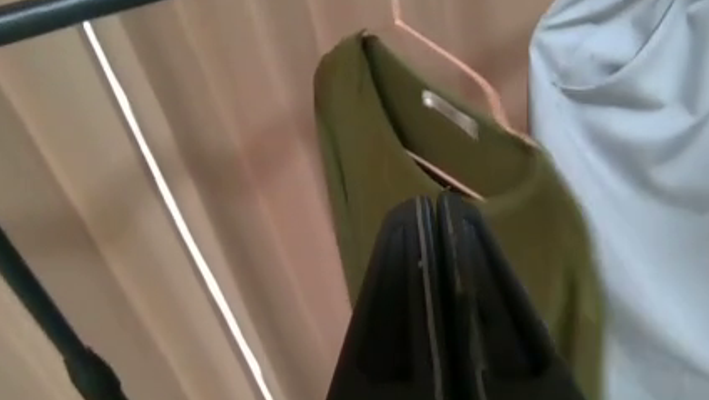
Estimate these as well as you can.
Q1. Tell me the distance between the camera and point <457, 14>.
(a) 127.6 centimetres (b) 76.4 centimetres (c) 212.9 centimetres
A1. b

Q2. How far is it from point <19, 64> over to point <457, 14>?
(a) 90.9 centimetres (b) 258.4 centimetres (c) 53.9 centimetres (d) 153.2 centimetres
A2. c

Q3. How far away from the viewer does point <290, 166> sit?
(a) 129.0 centimetres (b) 79.1 centimetres (c) 210.5 centimetres (d) 48.5 centimetres
A3. b

Q4. Which one's nearer, point <19, 64> or point <263, 288>?
(a) point <263, 288> (b) point <19, 64>
A4. b

